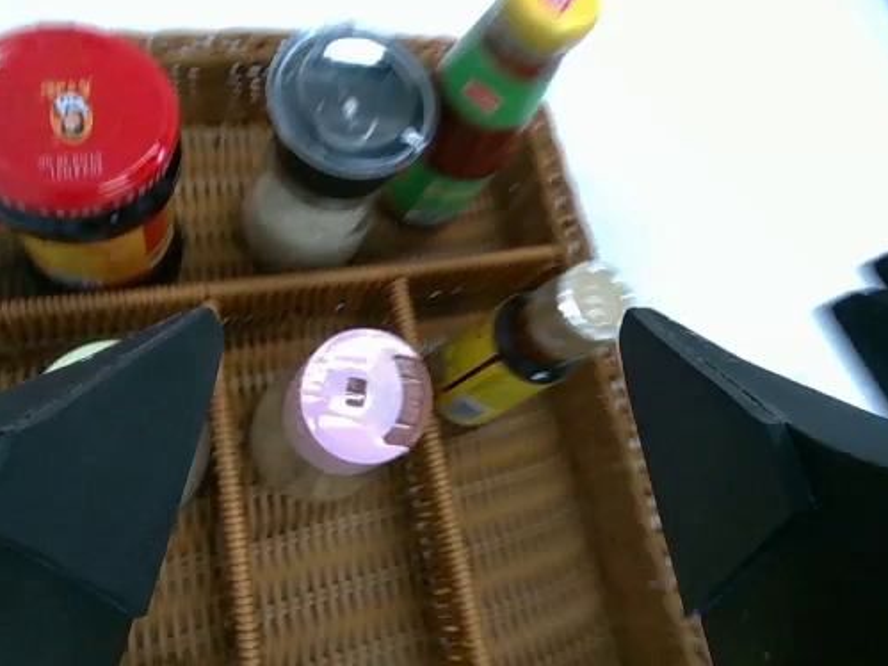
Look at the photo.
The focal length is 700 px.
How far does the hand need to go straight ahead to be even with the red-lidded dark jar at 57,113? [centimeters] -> 8.5 centimeters
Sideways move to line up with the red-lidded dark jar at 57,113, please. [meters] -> Left: 0.113 meters
